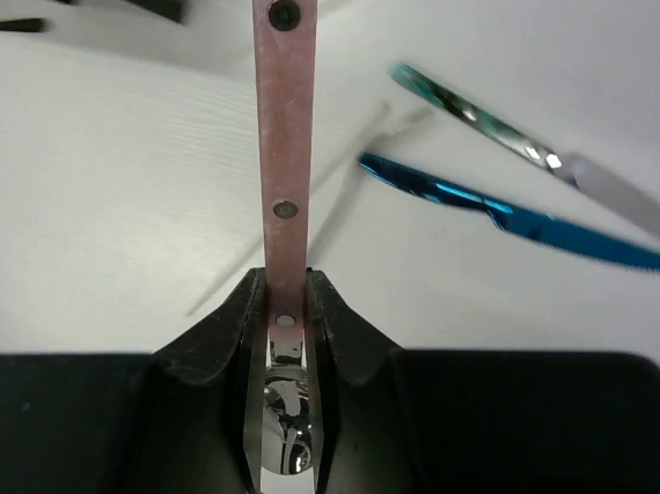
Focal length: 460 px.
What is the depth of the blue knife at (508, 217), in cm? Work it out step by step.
Real size ≈ 1.8 cm
Edges: (504, 230), (513, 204)
Size in the image = sqrt((513 - 504)^2 + (230 - 204)^2) = 28 px
Distance from the camera = focal length * real size / size in the image = 460 * 1.8 / 28 = 29.6 cm
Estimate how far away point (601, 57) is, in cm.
25.7
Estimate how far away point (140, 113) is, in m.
0.344
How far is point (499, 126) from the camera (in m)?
0.278
